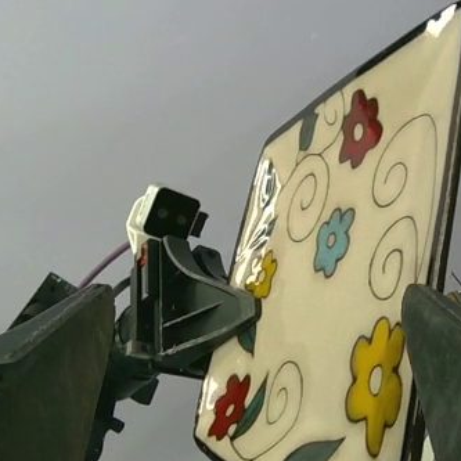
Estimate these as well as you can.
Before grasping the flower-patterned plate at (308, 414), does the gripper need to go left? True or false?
false
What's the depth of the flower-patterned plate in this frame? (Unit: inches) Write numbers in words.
nine inches
